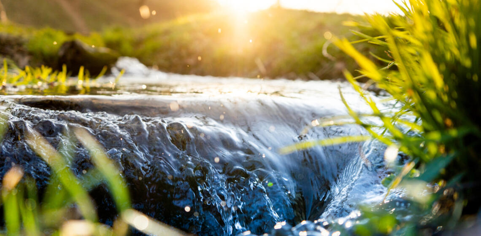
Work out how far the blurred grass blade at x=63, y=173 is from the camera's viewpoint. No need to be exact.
Its depth is about 40 cm.

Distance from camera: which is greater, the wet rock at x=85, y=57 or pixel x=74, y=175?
That would be the wet rock at x=85, y=57.

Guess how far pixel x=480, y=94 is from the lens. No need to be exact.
32 cm or so.

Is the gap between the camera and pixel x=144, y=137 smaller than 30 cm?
No

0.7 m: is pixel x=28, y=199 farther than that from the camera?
No

